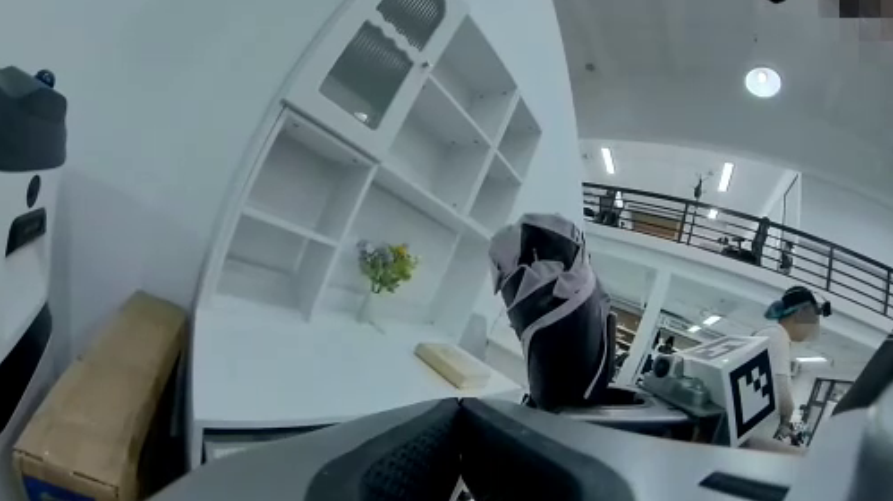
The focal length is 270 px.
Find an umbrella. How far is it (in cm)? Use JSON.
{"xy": [557, 322], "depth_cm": 17.6}
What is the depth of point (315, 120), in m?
0.574
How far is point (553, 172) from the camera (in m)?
2.084
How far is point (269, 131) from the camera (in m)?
0.519
